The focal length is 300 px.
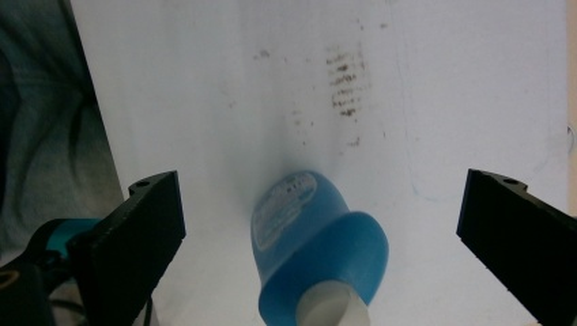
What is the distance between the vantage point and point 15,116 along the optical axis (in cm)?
35.6

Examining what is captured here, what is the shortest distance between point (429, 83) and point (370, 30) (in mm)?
86

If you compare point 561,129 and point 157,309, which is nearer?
point 157,309

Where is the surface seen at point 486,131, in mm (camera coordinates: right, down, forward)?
(227, -36, 336)

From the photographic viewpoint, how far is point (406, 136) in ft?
1.063

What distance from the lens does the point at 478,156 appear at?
340mm

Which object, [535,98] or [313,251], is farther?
[535,98]

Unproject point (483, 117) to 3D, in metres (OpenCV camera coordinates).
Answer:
(0.222, -0.051, 0.333)

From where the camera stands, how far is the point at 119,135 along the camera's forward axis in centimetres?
28.5

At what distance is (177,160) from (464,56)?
0.324 metres

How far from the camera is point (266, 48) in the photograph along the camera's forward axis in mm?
290

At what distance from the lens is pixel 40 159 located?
35.5cm

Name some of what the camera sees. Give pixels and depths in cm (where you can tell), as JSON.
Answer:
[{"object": "white cap", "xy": [334, 313], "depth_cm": 13.6}, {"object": "bottle", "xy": [306, 231]}]

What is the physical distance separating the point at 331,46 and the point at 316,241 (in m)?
0.212

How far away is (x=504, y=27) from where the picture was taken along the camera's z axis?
32.0 centimetres

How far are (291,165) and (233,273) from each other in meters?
0.135

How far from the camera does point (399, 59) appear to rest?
12.18 inches
